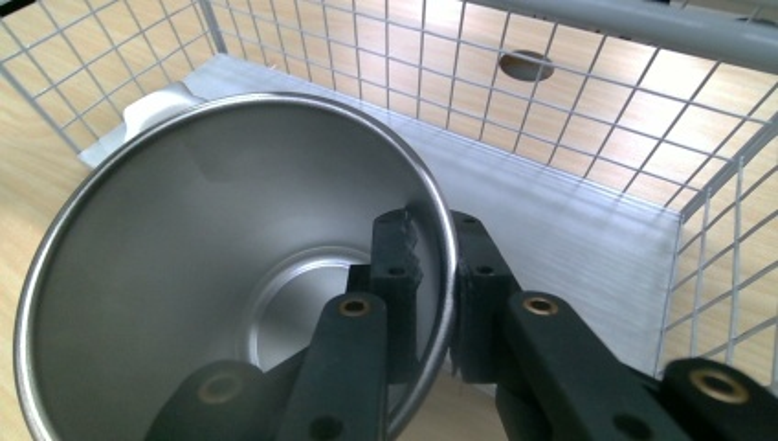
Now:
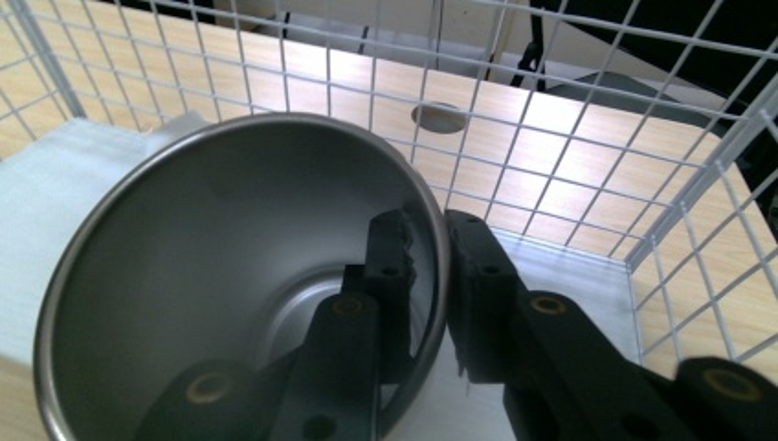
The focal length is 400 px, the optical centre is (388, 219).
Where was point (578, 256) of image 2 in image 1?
[633, 202]
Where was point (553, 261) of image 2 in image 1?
[607, 203]
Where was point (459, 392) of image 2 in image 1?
hidden
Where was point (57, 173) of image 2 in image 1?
[210, 97]
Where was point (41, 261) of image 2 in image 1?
hidden
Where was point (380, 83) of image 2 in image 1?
[474, 30]
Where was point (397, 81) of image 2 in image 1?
[491, 28]
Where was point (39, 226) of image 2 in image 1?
hidden
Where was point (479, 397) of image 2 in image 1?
hidden
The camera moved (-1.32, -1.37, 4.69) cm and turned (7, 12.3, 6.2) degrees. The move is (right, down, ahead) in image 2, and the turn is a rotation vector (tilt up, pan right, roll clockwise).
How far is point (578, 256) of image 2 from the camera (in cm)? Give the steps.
Match in image 1: (633, 202)
Lens distortion: small
Corrected for the turn = (633, 202) rotated by (-7, -12.3, -6.2) degrees = (527, 231)
Disparity in x = 527 - 578 = -51 px
Pixels from centre = 527 - 388 = 139 px
Depth = (focal length * move right - pixels from centre * move ahead) / disparity = (400 * (-1.32) - 139 * 4.69) / (-51) = (-528 - 651.91) / (-51) = -1179.91 / (-51) = 23.1 cm
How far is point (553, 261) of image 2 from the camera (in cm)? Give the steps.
Match in image 1: (607, 203)
Lens distortion: small
Corrected for the turn = (607, 203) rotated by (-7, -12.3, -6.2) degrees = (506, 234)
Disparity in x = 506 - 553 = -47 px
Pixels from centre = 506 - 388 = 118 px
Depth = (focal length * move right - pixels from centre * move ahead) / disparity = (400 * (-1.32) - 118 * 4.69) / (-47) = (-528 - 553.42) / (-47) = -1081.42 / (-47) = 23.0 cm
